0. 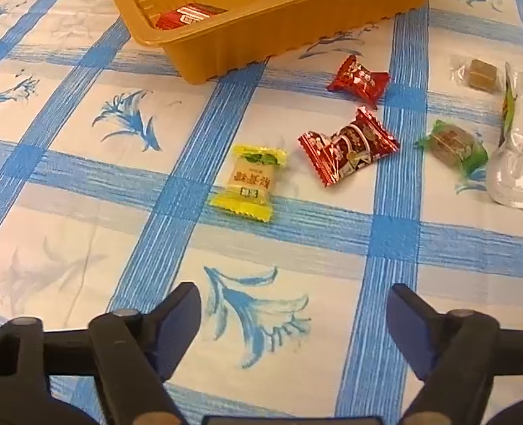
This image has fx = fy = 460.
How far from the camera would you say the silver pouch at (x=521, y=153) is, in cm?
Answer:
24.1
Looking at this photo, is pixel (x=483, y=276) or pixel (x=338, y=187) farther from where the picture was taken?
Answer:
pixel (x=338, y=187)
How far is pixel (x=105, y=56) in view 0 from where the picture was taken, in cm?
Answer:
33.9
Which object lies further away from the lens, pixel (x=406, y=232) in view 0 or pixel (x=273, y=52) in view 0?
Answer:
pixel (x=273, y=52) in view 0
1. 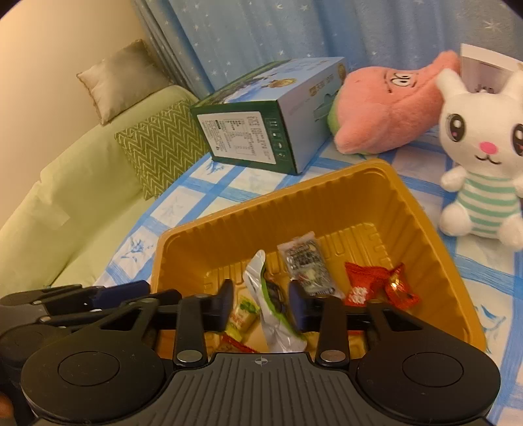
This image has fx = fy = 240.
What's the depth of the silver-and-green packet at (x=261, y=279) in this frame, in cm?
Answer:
23.8
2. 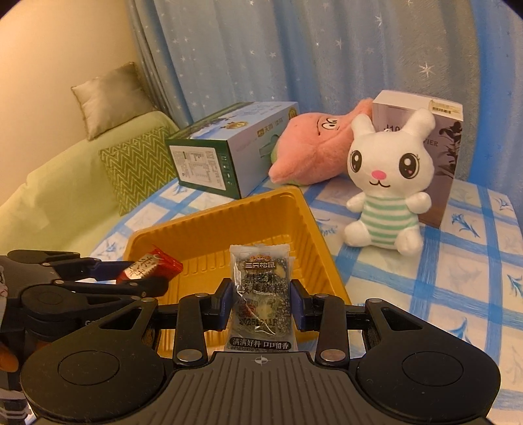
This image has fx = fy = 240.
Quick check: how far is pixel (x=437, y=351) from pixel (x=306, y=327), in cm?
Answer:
5.4
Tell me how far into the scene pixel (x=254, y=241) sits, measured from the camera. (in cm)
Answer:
37.1
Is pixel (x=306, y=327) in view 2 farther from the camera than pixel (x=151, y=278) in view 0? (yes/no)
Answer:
no
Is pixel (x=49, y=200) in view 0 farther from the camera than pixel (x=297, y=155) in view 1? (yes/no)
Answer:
no
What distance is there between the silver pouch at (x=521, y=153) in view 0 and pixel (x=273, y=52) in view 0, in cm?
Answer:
18.4
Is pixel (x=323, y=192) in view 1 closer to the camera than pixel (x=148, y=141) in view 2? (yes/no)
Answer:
yes
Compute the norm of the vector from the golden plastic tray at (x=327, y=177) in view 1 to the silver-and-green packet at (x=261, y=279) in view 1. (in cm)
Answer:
12.2
